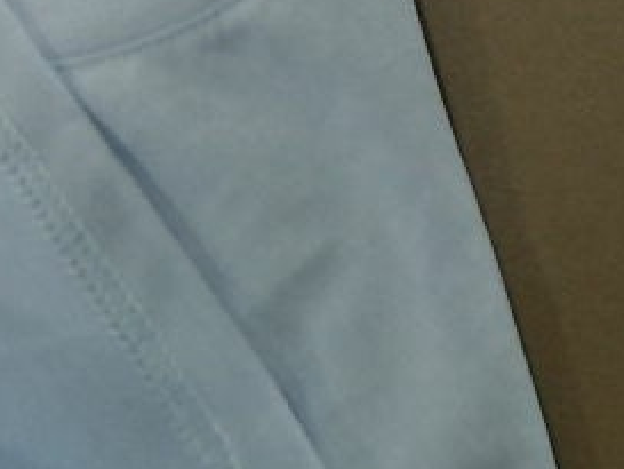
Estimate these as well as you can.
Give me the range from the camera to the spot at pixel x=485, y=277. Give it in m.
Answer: around 0.166 m
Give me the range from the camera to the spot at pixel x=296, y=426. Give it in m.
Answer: around 0.176 m
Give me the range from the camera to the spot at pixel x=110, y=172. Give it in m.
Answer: around 0.194 m
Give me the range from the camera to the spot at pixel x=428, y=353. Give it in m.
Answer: around 0.168 m
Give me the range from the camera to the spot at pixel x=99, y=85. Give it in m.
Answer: around 0.197 m
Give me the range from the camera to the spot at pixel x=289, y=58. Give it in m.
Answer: around 0.183 m
